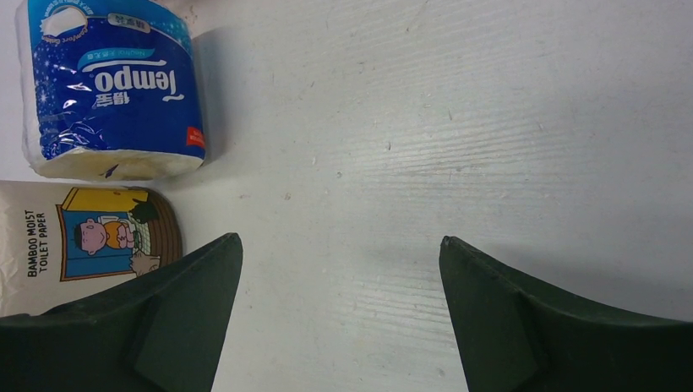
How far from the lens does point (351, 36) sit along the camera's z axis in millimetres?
232

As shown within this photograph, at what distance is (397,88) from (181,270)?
161 mm

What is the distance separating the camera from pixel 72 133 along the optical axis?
8.45 inches

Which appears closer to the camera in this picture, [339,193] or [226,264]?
[226,264]

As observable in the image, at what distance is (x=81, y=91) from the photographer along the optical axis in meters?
0.217

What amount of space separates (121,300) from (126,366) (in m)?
0.015

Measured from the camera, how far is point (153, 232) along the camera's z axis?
0.293 meters

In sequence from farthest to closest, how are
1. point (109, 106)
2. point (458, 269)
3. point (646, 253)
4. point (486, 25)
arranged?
point (109, 106) > point (486, 25) > point (646, 253) > point (458, 269)

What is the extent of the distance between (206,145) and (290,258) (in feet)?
0.395

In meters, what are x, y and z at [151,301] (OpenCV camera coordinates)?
(-0.044, 0.024, 0.082)

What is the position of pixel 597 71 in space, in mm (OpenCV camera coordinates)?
(116, -58, 167)

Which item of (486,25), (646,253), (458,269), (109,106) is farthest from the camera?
(109,106)

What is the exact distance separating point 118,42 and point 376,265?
0.696 ft

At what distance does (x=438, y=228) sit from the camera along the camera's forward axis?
20.4 cm

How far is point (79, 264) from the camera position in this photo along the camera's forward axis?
0.246 m

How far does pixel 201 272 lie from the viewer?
107mm

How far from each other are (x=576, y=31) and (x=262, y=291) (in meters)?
0.245

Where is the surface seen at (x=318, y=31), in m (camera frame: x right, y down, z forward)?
(-0.019, -0.110, 0.245)

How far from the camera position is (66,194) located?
0.842 feet

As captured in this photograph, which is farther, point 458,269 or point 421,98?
point 421,98

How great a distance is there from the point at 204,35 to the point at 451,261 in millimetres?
276

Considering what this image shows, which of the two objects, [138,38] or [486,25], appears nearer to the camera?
[486,25]

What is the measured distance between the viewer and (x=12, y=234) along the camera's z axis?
0.731ft
